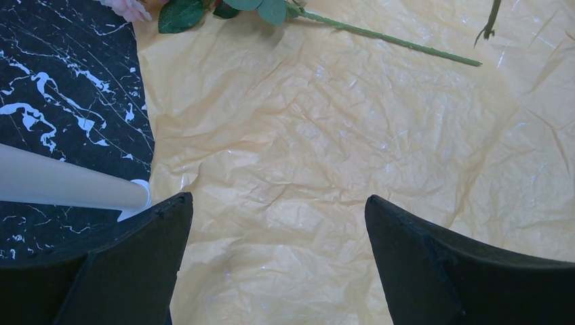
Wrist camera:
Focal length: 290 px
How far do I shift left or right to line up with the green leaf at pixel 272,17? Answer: 0.9 centimeters to the left or so.
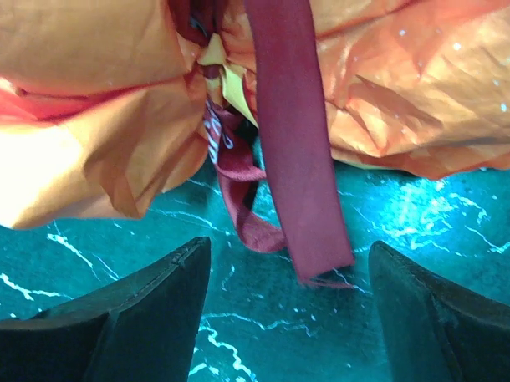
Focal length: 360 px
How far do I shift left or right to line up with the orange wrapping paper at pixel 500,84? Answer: 5.8 centimeters to the right or so.
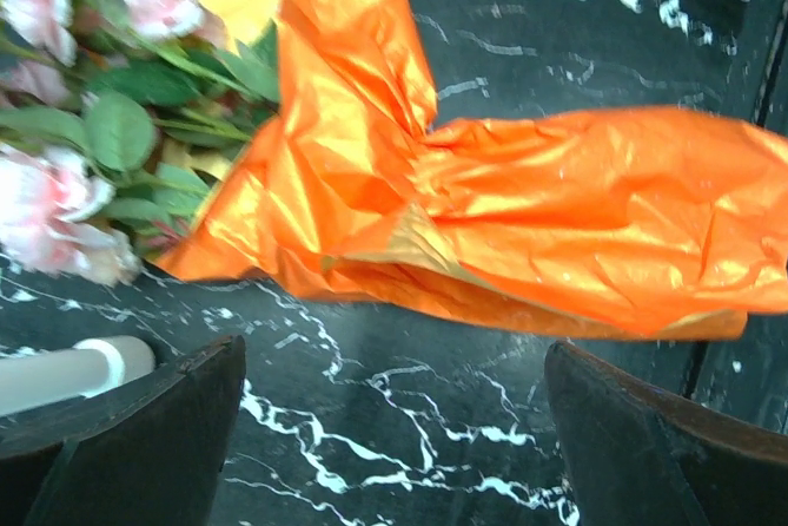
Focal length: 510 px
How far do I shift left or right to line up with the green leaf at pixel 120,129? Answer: 14.1 centimeters to the left or so.
